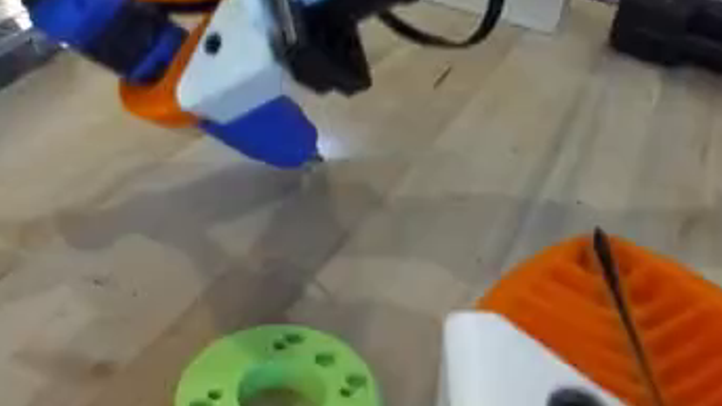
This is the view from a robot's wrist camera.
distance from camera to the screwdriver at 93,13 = 0.341 metres
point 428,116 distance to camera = 0.607 metres
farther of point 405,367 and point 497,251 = point 497,251
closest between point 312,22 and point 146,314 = point 312,22
